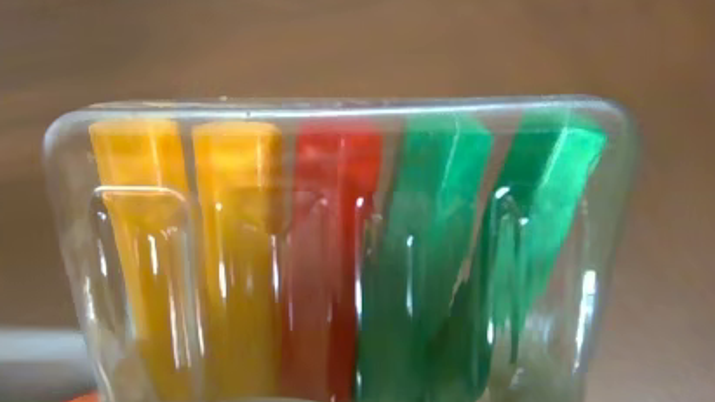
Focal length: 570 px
* **depth reading for point (x=14, y=174):** 39 centimetres
* **point (x=573, y=37) depth (from camera):** 36 centimetres
* **estimated depth of point (x=16, y=296):** 38 centimetres
